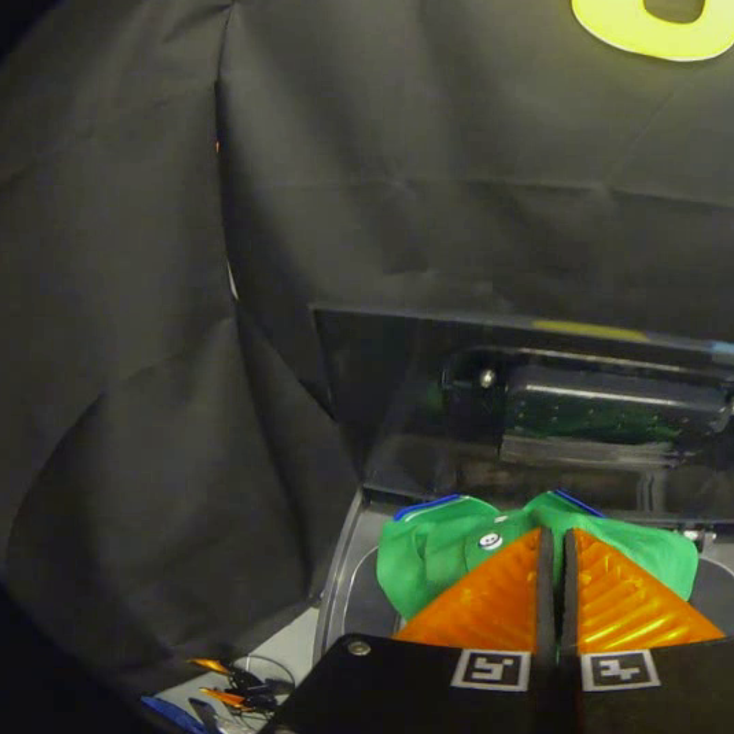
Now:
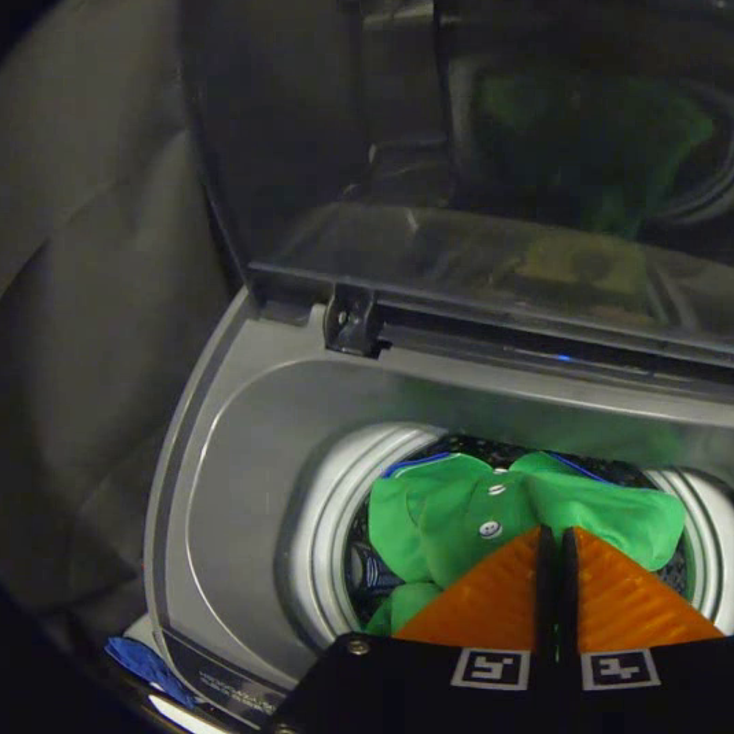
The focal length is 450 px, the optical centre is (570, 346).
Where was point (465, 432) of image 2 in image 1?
hidden
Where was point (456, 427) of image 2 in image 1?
hidden
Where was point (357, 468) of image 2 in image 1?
hidden
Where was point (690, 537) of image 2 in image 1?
hidden
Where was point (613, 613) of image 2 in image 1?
on the gripper
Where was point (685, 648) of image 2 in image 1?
on the gripper
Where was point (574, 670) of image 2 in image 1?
on the gripper
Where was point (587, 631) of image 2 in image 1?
on the gripper
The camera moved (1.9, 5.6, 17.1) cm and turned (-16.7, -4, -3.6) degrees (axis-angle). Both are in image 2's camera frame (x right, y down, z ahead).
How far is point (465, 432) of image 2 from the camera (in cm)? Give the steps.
Match in image 1: hidden, so can't triangulate
Estimated depth ≈ 21.3 cm
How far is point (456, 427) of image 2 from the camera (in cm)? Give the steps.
Match in image 1: hidden, so can't triangulate
Estimated depth ≈ 20.9 cm
